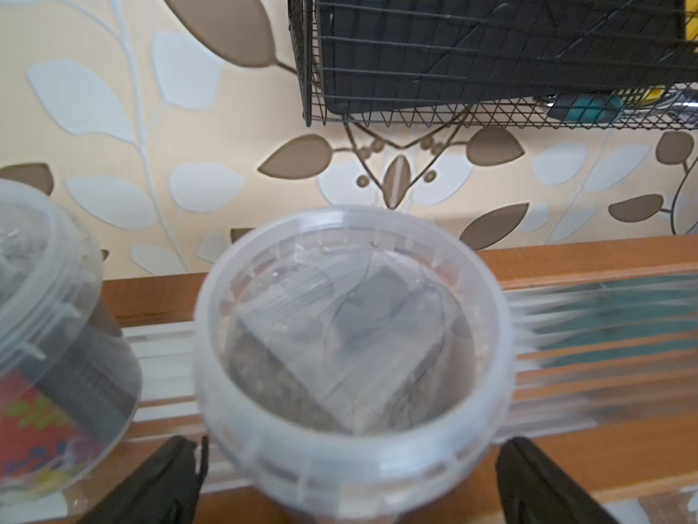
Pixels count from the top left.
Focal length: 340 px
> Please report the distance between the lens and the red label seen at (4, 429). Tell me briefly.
The distance from the camera to the red label seen at (4, 429) is 8.0 cm.
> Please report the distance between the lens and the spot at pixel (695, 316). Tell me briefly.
The distance from the camera to the spot at pixel (695, 316) is 16.2 cm.
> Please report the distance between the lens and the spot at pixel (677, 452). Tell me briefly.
The distance from the camera to the spot at pixel (677, 452) is 11.9 cm.
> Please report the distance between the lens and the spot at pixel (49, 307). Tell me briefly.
The distance from the camera to the spot at pixel (49, 307) is 7.8 cm.
